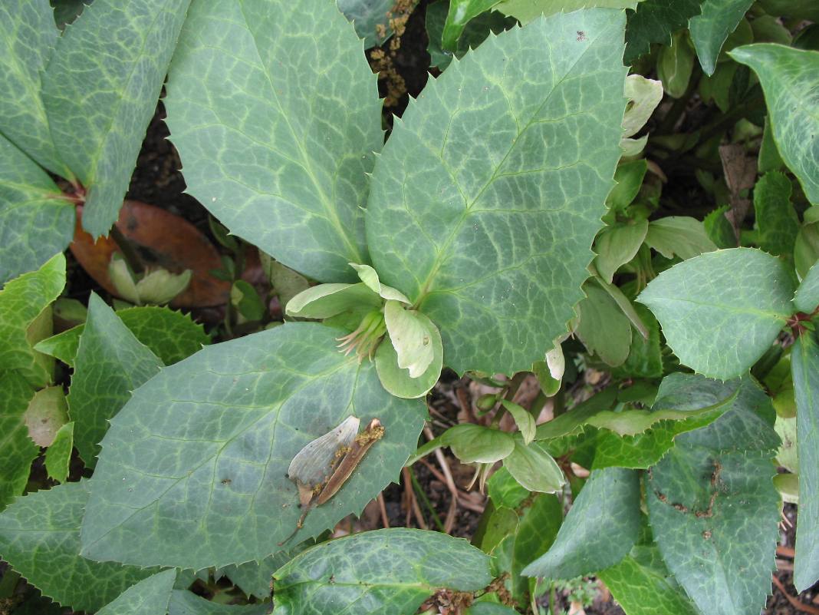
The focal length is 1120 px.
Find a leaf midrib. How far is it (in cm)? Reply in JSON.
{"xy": [494, 178], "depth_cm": 28.2}
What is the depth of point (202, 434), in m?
0.291
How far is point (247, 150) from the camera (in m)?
0.295
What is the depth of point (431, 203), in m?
0.287
